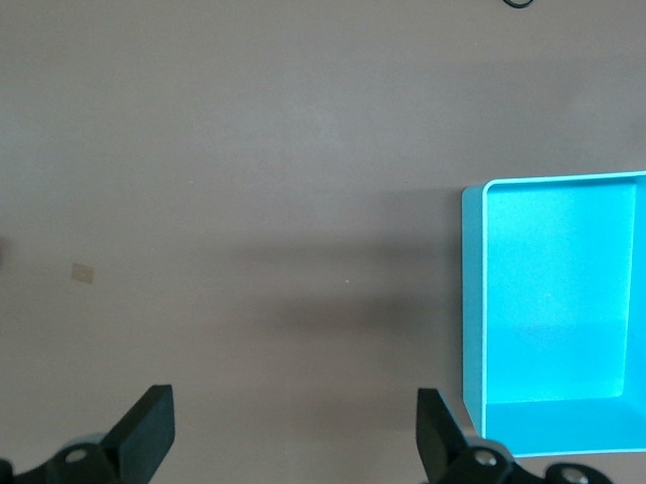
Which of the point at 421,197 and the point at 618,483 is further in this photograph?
the point at 618,483

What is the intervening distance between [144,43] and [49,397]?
49.9cm

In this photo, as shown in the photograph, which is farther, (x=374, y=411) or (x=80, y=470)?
(x=374, y=411)

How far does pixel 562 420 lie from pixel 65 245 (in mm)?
687

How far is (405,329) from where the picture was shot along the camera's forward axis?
555 millimetres

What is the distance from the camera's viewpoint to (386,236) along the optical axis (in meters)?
0.54

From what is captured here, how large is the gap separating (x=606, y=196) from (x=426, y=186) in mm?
233

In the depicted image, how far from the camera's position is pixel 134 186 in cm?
53.4

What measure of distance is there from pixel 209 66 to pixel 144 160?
0.14 metres

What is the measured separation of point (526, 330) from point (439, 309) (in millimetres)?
123

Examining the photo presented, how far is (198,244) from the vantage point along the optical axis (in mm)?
543

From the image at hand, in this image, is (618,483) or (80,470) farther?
(618,483)

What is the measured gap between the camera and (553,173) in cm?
52.1

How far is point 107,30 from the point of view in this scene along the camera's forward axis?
1.666ft

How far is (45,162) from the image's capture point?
53.2 centimetres

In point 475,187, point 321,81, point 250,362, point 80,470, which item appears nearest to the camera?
point 80,470

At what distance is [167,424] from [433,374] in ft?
1.58

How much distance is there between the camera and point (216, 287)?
0.55m

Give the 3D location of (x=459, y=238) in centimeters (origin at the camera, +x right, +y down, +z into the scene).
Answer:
(17.7, -0.4, 53.6)

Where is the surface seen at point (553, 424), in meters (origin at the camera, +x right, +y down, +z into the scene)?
(0.292, 0.232, 0.512)

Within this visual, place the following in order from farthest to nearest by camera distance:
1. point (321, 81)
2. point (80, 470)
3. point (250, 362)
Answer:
point (250, 362) → point (321, 81) → point (80, 470)

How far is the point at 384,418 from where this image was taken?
0.57 metres

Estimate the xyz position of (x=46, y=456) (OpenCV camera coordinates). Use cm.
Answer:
(-40.0, 31.2, 59.3)
